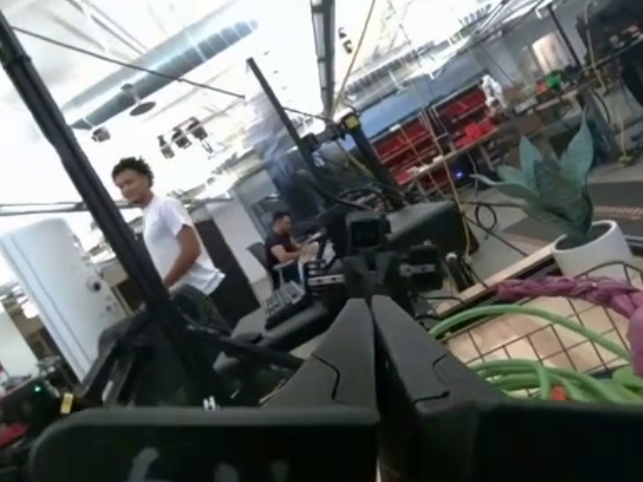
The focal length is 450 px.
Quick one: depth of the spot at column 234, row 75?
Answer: 4.39 metres
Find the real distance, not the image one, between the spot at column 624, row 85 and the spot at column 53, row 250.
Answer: 5.72 metres
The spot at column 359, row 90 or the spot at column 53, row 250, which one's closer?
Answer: The spot at column 53, row 250
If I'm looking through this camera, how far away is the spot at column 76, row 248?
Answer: 4.19 metres
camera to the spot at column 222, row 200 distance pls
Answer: 4.92 metres
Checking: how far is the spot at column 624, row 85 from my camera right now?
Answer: 4.45 metres
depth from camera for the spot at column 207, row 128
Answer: 4.82 metres
